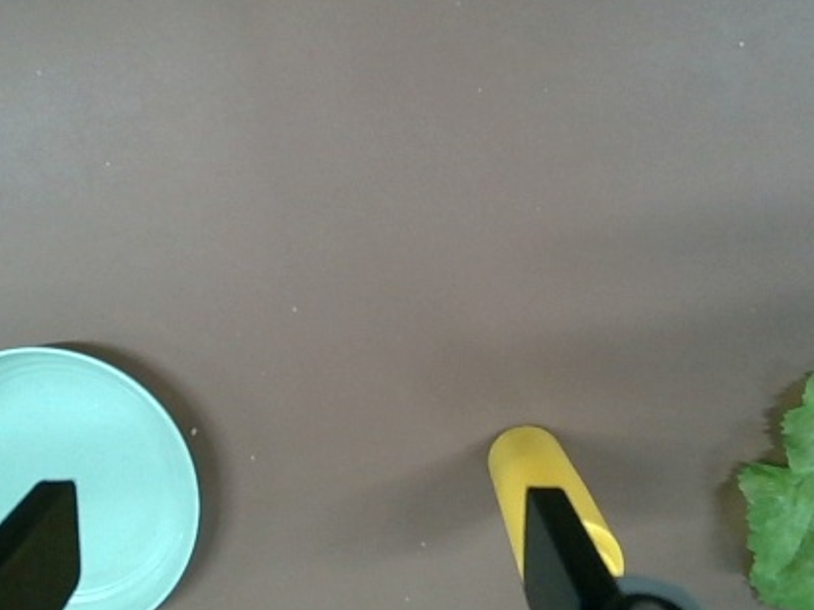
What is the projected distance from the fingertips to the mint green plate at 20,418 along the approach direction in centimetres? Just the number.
32.2
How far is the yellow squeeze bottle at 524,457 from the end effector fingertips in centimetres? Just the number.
30.4
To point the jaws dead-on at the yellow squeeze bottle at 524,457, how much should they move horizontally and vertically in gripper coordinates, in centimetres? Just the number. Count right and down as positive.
[11.0, 10.5]
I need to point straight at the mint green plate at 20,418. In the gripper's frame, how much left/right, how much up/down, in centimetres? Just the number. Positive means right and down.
[-20.7, 10.3]
